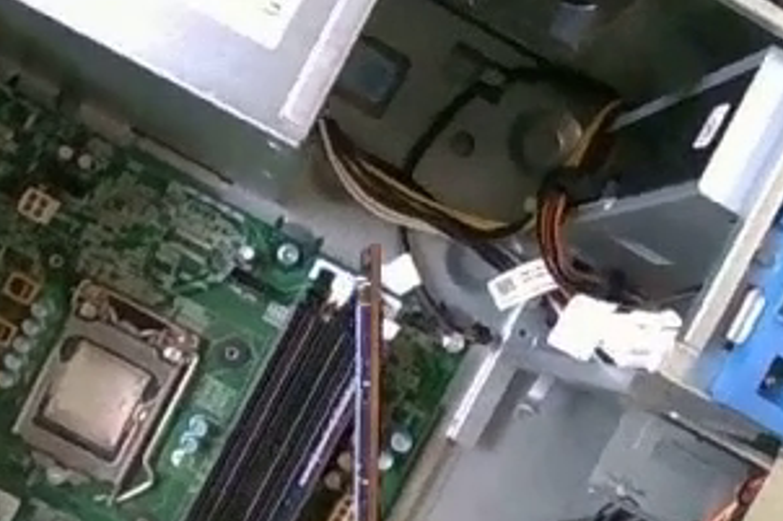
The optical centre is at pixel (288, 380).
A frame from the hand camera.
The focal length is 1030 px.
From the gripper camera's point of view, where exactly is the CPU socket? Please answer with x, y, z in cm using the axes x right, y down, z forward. -6.5, -0.4, 38.8
